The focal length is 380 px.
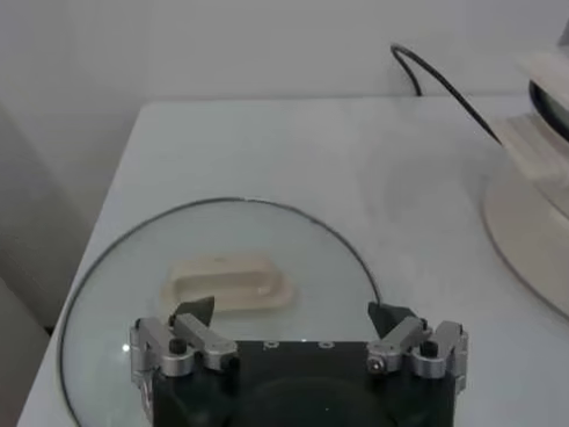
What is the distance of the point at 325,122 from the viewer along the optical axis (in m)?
0.555

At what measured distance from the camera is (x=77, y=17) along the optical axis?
49.2cm

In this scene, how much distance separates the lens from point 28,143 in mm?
610

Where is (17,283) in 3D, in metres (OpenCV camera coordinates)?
(-0.619, 0.162, 0.856)

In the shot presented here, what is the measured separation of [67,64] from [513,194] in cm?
58.5

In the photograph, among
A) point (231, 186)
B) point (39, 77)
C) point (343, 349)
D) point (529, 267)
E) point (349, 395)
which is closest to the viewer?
point (349, 395)

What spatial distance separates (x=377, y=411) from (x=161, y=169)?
407 millimetres

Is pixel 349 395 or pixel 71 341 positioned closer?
pixel 349 395

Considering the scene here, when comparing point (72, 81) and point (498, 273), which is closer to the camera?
point (498, 273)

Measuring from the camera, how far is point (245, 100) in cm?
59.7

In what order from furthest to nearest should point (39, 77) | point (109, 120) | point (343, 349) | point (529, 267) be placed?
point (109, 120) > point (39, 77) > point (529, 267) > point (343, 349)

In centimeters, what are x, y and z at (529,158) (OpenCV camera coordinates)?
(18.6, -4.2, 29.4)

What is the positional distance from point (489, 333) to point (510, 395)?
51mm

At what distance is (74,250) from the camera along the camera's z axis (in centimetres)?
79.5

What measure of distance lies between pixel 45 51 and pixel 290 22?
0.343 m

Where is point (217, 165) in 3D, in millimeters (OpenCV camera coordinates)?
(-85, -60, 479)

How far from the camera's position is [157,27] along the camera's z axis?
1.684 ft

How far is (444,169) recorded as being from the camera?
484 mm

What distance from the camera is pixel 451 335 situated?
17.0cm

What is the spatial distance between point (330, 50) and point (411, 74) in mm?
136

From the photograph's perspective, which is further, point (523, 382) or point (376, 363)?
point (523, 382)

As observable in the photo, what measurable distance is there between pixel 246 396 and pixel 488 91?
0.679 meters

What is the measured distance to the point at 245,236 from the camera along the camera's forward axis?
39.0 centimetres
